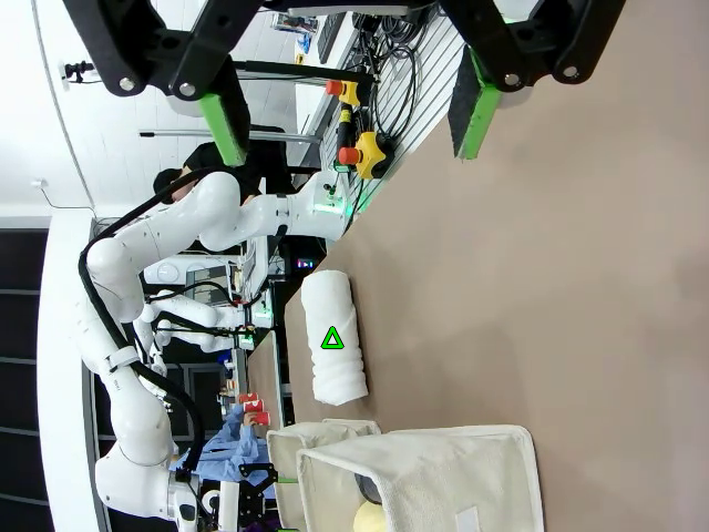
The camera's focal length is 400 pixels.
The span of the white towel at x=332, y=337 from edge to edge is 0.08 m.
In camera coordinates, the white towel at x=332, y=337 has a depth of 0.59 m.
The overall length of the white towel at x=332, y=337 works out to 0.21 m.
